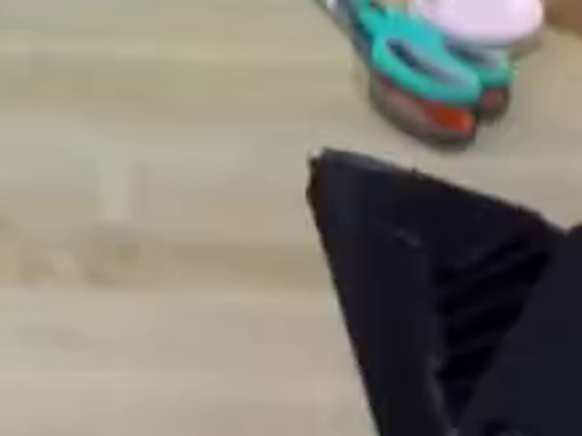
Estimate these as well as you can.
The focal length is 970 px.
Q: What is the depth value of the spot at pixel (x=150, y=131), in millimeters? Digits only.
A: 554
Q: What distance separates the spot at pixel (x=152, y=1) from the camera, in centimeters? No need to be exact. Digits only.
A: 64
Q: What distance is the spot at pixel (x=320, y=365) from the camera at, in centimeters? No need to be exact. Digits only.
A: 47
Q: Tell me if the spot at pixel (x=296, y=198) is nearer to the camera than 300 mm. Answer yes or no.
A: no
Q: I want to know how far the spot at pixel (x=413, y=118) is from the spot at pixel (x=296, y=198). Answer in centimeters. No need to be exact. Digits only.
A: 9
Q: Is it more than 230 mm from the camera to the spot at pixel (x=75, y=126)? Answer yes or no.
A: yes
